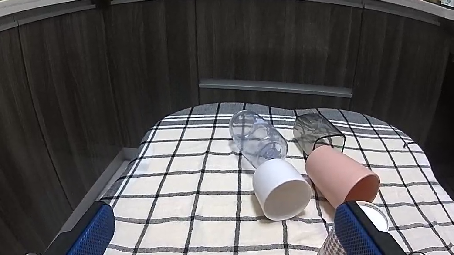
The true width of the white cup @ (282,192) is 0.062m.
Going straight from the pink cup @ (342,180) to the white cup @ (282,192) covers 0.084m.
